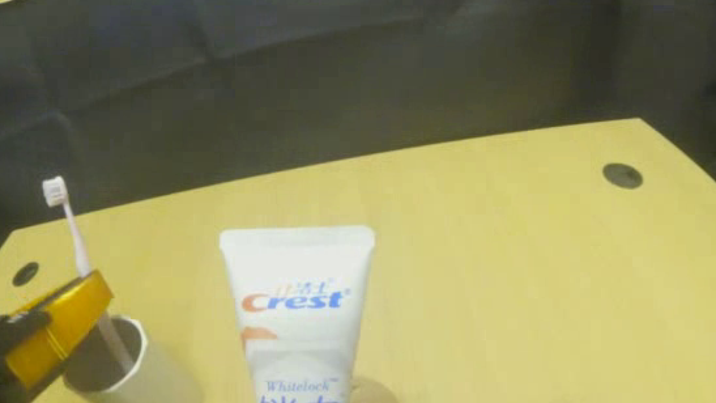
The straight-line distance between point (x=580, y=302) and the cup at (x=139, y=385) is 15.1in.
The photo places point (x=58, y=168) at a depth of 22.1in.
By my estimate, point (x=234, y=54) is 19.8in from the camera.
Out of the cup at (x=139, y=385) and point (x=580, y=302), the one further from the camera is point (x=580, y=302).
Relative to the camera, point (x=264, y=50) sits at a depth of 19.9in.
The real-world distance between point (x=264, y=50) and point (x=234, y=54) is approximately 1.6in.
